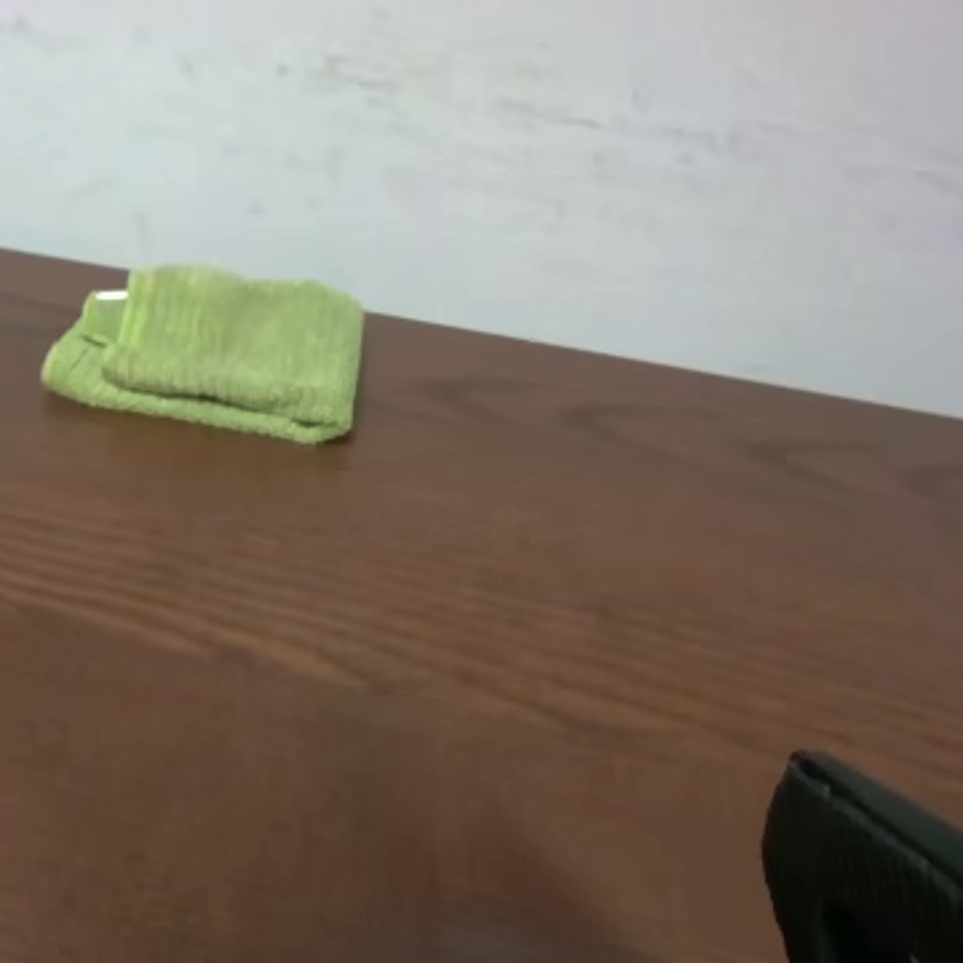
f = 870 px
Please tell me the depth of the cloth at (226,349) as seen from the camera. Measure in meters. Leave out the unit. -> 0.482
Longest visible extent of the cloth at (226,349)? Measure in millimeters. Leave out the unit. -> 161
